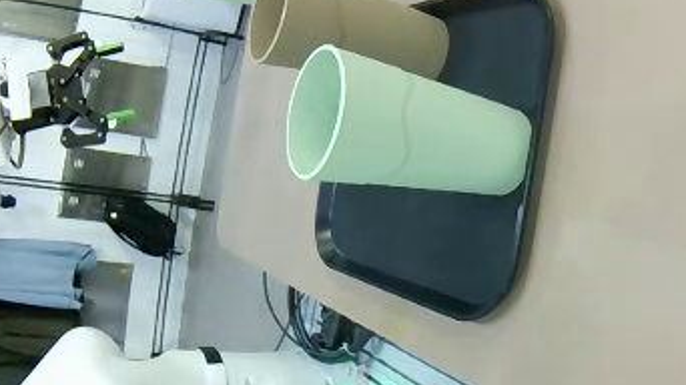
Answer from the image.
**Turning the photo upside down by spinning it 180 degrees, on which side would the tray @ (446, 249) appear, left or right?
(a) right
(b) left**
b

**In top-left-origin pixel coordinates, is the y of the tan cup @ (303, 9) minus the y of the mint cup @ (370, 123) negative or positive?
(a) positive
(b) negative**
b

